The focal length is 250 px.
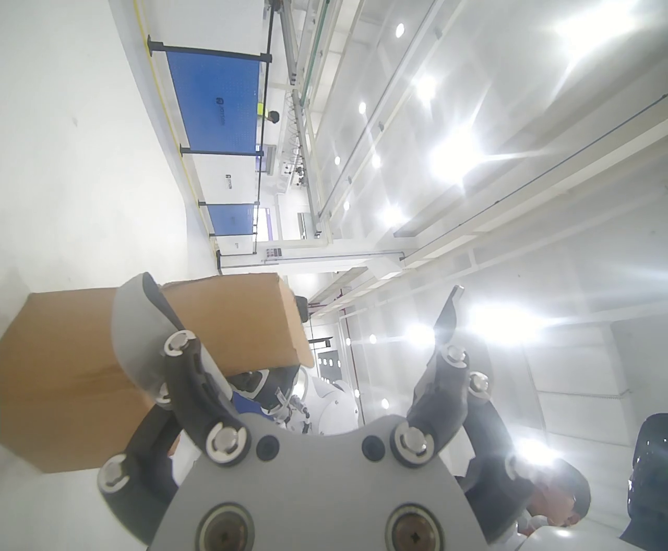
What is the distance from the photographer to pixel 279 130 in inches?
229.70

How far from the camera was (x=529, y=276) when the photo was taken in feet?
13.21

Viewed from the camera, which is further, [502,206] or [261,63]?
[502,206]

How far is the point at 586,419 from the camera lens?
3.31 m

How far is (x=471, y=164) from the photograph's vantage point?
4.01 metres

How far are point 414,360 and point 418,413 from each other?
21.278ft

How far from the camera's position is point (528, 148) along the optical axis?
141.14 inches

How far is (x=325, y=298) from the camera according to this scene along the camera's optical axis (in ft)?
27.46

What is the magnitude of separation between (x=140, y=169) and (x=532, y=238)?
5.14 meters

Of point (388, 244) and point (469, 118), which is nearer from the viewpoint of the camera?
point (469, 118)

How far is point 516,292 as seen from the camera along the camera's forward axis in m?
4.26

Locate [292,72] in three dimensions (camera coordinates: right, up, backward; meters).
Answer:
(-0.682, 4.277, -5.100)

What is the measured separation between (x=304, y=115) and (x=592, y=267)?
6293 mm

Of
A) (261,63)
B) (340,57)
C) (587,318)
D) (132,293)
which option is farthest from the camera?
(340,57)

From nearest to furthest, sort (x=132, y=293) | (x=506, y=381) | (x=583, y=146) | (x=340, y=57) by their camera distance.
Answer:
1. (x=132, y=293)
2. (x=583, y=146)
3. (x=506, y=381)
4. (x=340, y=57)

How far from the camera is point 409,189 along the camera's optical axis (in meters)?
5.07

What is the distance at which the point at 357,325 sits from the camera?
799.0 centimetres

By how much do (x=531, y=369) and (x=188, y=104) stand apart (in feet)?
20.92

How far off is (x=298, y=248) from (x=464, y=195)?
3792mm

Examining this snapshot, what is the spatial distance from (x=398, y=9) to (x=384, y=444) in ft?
19.17

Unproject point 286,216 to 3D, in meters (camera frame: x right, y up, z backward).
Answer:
(-1.039, 1.606, -6.855)

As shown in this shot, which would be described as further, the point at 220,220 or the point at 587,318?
the point at 220,220

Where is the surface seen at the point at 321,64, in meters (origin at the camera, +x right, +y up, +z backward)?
(-0.073, 4.326, -4.954)
